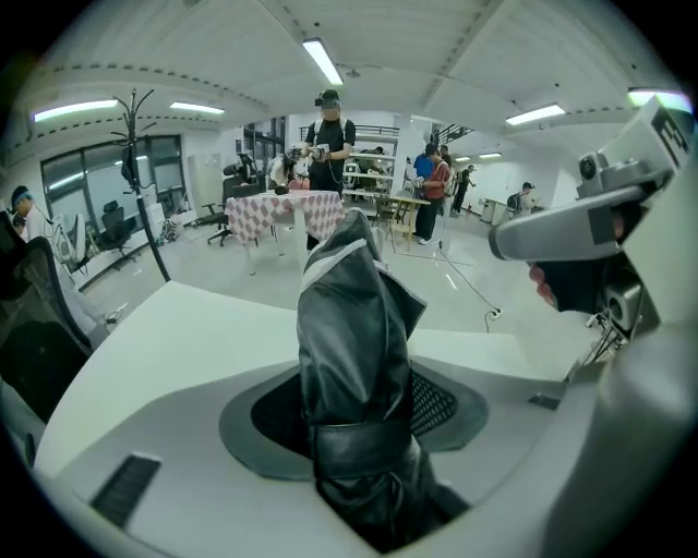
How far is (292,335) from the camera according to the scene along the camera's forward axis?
0.585 feet

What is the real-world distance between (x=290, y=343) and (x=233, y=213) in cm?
151.2

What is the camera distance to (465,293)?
1564 mm

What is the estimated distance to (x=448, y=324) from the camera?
48.33 inches

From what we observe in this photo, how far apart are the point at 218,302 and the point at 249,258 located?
5.065 ft

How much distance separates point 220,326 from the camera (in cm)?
17.6

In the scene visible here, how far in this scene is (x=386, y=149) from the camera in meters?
3.265

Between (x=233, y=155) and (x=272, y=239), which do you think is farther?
(x=233, y=155)

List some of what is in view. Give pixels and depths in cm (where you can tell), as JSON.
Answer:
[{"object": "umbrella", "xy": [354, 359]}, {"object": "checked-cloth table", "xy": [283, 207], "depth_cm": 102.5}]

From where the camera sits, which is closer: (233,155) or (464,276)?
(464,276)

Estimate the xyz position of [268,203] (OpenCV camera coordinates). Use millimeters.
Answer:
(-586, -528, 1038)

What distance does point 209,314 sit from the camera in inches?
7.38

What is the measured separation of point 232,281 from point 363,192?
3151mm

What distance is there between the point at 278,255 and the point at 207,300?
1939 millimetres

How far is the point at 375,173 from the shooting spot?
338.6 centimetres

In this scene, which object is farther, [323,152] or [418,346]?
[323,152]

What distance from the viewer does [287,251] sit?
2.091m

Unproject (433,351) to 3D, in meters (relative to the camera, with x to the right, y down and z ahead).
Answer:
(0.093, 0.084, 0.166)
